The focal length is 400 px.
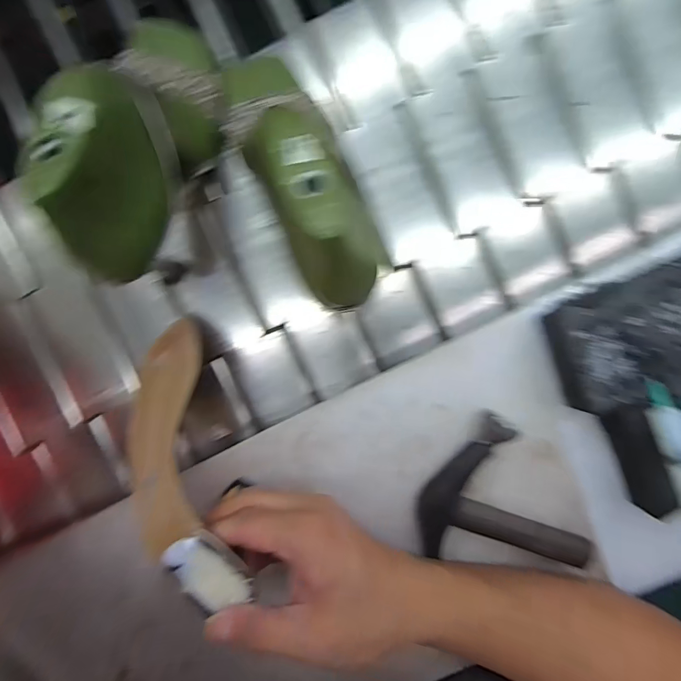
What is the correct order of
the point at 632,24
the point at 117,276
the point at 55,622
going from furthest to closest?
the point at 632,24 > the point at 55,622 > the point at 117,276

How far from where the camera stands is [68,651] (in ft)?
1.038

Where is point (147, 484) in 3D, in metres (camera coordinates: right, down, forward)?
(-0.134, 0.100, 0.275)

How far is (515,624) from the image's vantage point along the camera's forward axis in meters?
0.248

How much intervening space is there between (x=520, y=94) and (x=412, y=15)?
0.116 metres

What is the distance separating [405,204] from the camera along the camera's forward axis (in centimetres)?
35.1

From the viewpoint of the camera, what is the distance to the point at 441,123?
346 mm

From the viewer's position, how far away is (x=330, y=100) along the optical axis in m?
0.343

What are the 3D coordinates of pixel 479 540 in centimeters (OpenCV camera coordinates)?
(11.3, 16.3, 32.3)

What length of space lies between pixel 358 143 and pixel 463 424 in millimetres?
252

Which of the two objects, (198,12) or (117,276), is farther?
(198,12)

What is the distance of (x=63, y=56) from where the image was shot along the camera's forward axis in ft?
1.165

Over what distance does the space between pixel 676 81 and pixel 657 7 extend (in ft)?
0.204

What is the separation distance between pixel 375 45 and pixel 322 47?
47mm

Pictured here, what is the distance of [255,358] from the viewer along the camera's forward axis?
370 millimetres

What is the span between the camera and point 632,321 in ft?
0.892

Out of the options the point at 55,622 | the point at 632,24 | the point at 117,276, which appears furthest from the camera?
the point at 632,24

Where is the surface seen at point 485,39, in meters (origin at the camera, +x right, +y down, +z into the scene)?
(0.124, -0.257, 0.338)

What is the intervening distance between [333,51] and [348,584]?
0.407m

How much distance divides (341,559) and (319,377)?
0.169 m

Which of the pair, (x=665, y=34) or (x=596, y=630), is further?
(x=665, y=34)

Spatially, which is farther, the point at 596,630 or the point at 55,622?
the point at 55,622

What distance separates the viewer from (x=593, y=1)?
331mm
